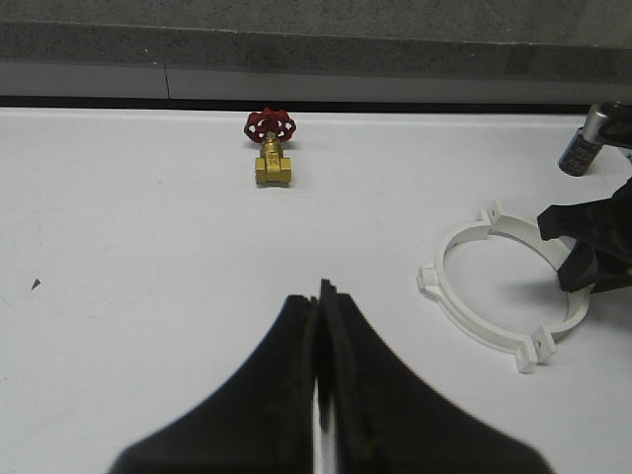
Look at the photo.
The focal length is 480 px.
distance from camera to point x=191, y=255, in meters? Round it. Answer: 0.41
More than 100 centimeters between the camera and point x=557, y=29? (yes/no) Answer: No.
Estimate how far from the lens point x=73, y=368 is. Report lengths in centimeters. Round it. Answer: 33
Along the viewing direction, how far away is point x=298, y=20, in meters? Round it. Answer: 0.50
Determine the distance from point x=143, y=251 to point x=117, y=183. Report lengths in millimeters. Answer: 89
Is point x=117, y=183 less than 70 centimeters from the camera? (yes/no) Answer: Yes.
